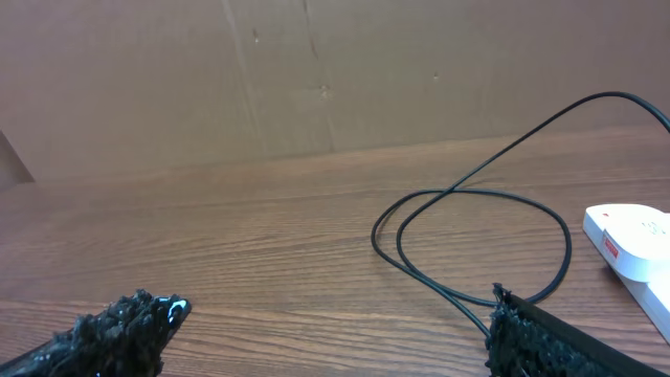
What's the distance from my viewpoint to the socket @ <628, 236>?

26.2 centimeters.

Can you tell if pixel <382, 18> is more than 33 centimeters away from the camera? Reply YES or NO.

YES.

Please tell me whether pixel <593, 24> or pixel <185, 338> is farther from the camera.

Pixel <593, 24>.

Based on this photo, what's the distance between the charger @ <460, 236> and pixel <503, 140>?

26.2 centimeters.

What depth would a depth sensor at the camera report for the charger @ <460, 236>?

37.9 centimeters.

